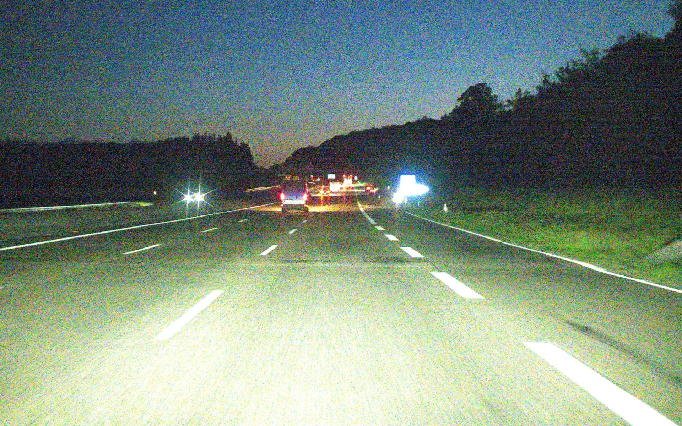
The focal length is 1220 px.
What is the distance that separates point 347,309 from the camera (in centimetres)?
1662

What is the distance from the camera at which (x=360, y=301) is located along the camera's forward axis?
17729 millimetres

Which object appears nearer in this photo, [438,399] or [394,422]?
[394,422]

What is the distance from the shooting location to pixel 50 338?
1319 centimetres

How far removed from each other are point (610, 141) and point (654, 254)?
89.6 feet

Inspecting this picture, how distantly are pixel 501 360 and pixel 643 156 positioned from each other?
134 ft

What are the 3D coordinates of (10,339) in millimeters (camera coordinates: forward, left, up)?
(12928, 3488, -1386)

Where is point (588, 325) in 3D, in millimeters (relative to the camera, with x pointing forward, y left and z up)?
(14656, -3000, -1400)

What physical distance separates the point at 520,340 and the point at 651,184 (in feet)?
110

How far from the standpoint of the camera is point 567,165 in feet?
204

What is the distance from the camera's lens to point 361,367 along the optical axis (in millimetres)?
11084

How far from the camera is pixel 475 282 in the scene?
70.5 ft

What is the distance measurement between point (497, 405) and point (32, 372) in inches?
165

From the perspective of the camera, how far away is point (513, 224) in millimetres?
48502

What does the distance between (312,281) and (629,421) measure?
13637mm

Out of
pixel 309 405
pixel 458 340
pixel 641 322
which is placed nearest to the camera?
pixel 309 405

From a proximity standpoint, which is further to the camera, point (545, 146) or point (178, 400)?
point (545, 146)

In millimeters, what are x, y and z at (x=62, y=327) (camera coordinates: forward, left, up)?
(14172, 3221, -1377)

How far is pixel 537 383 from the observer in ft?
33.4

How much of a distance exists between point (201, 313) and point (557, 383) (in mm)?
6820

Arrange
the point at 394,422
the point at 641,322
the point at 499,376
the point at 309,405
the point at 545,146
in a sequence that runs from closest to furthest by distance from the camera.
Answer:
the point at 394,422 → the point at 309,405 → the point at 499,376 → the point at 641,322 → the point at 545,146

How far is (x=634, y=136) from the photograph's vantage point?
5294 cm

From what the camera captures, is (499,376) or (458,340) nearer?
(499,376)
